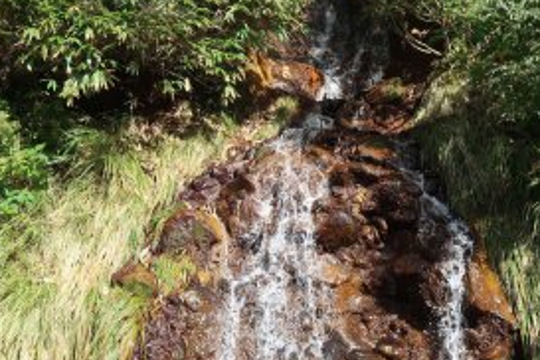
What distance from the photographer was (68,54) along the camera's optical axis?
20.7 feet

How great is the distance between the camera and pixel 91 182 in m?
6.53

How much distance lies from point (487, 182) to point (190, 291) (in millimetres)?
2807

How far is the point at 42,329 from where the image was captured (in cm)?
536

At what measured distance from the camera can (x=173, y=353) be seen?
19.0 ft

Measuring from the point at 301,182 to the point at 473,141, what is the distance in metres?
1.76

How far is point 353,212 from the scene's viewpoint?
6650 mm

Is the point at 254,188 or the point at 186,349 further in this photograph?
the point at 254,188

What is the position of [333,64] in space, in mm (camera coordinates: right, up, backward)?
(869, 1574, -9345)

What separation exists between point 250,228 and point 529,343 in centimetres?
276

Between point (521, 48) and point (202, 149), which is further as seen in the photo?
point (202, 149)

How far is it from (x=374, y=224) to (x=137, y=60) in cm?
286

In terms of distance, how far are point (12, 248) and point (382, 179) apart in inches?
132

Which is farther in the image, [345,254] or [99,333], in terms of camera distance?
[345,254]

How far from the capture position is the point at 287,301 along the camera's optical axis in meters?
6.25

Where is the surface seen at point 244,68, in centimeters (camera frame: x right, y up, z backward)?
(-27, 121, -752)

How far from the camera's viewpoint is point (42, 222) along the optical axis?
6025 mm

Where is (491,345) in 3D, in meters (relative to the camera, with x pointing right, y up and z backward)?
(1.75, -1.30, -5.38)

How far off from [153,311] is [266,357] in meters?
1.02

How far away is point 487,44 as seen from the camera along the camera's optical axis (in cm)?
632

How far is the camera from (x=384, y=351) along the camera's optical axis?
5.70 m
